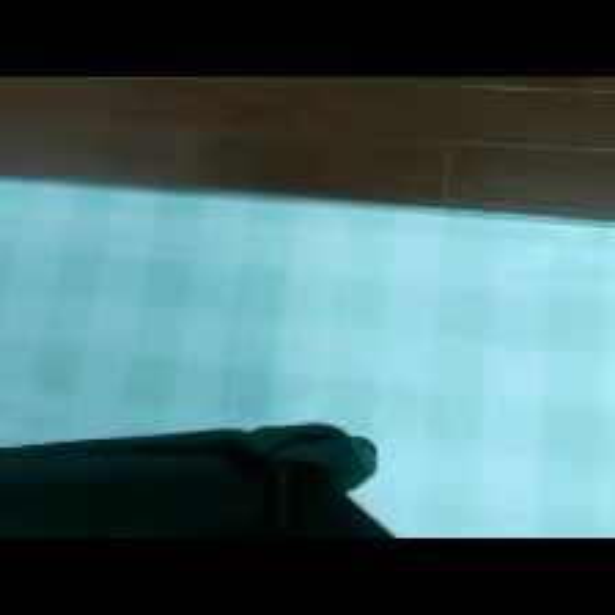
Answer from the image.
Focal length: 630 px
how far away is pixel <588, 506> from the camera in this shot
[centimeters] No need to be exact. The depth is 43 centimeters.
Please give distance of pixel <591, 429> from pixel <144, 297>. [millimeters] roughly 340 millimeters
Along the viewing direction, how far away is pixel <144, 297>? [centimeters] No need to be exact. Around 50 centimeters.
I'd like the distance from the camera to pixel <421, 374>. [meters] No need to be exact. Depth: 0.46 meters.
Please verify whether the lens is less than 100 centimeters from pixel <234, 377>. yes
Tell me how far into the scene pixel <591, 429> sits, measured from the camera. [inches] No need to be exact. Estimated at 17 inches.
